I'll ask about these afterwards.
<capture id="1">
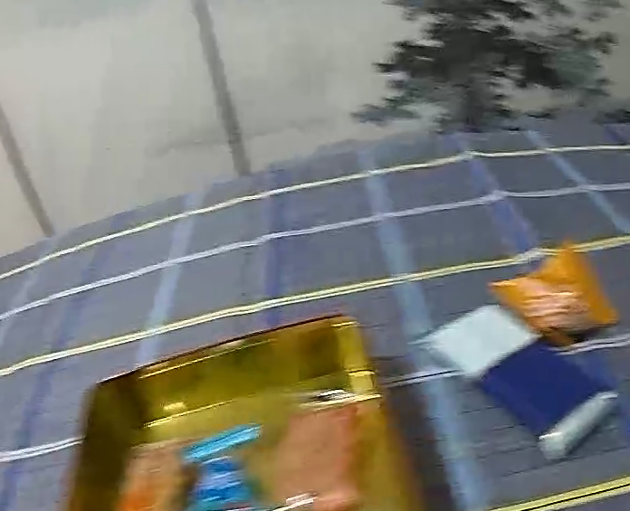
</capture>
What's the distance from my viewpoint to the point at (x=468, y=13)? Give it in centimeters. About 104.3 cm.
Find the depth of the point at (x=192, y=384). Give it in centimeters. About 34.1 cm.
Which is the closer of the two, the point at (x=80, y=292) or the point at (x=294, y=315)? The point at (x=294, y=315).
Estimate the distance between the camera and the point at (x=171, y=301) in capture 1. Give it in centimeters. About 48.2 cm.
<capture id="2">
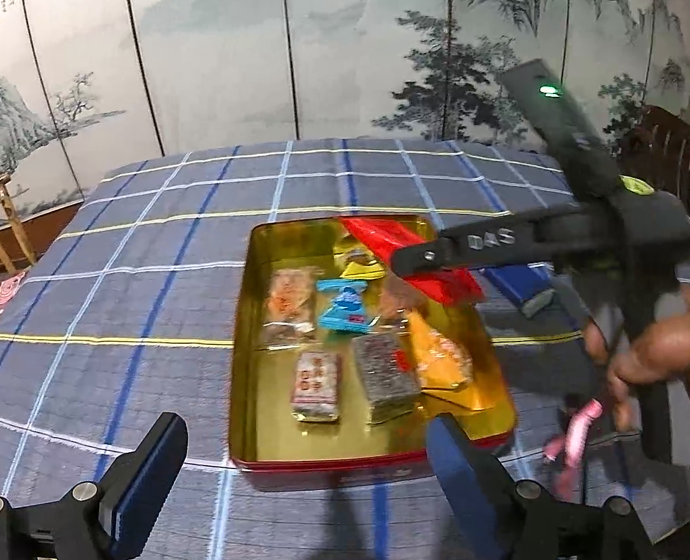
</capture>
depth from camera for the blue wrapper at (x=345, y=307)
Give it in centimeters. About 29.5 cm.
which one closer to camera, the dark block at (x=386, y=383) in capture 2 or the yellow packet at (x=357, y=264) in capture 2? The dark block.
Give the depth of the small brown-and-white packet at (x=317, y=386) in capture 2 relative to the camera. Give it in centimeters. About 23.5 cm.
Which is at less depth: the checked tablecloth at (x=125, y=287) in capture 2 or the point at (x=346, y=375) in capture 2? The point at (x=346, y=375) in capture 2.
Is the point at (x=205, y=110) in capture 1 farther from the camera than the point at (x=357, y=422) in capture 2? Yep.
